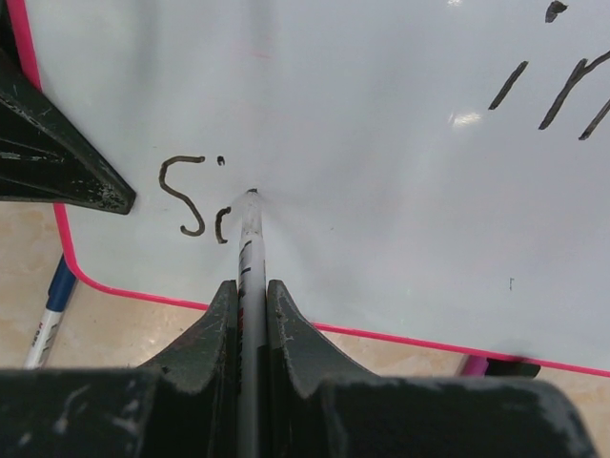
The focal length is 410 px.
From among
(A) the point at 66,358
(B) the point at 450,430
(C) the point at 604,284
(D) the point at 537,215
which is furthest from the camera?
(A) the point at 66,358

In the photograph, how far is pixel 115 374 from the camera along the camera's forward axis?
3.2cm

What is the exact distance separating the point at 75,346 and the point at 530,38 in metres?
0.275

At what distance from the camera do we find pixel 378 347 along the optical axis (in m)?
0.284

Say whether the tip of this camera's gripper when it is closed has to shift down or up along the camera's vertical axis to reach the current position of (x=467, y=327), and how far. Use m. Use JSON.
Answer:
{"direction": "down", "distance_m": 0.037}

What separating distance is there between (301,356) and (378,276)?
14.7 cm

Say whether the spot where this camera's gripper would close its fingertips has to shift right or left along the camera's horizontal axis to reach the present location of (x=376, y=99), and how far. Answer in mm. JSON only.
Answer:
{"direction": "right", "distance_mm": 42}

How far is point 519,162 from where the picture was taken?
170 mm

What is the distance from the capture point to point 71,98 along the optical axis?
0.484ft

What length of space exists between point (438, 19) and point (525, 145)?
2.48 inches

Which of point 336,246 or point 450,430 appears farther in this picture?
point 336,246

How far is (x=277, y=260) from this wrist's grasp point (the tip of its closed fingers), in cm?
6.5

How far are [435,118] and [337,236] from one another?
7.0 centimetres

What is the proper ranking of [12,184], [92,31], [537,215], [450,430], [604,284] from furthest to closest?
1. [604,284]
2. [537,215]
3. [12,184]
4. [92,31]
5. [450,430]

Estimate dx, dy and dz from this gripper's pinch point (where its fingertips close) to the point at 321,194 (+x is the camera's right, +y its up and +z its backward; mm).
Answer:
(24, 37, -34)

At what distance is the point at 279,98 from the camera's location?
149 millimetres

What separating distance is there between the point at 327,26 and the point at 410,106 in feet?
0.138

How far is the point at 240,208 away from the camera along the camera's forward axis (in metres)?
0.188

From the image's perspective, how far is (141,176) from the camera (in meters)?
0.174

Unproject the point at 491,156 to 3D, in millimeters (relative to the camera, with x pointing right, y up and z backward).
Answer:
(72, 28, -168)

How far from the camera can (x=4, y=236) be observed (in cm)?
23.8

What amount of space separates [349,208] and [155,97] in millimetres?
93

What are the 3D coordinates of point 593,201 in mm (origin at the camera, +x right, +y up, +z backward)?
(121, 11, -184)

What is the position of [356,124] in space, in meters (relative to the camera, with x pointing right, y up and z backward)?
(0.019, 0.039, -0.157)

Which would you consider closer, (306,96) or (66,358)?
(306,96)

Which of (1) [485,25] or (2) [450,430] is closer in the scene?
(2) [450,430]

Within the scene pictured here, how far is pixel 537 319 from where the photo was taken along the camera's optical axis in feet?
0.802
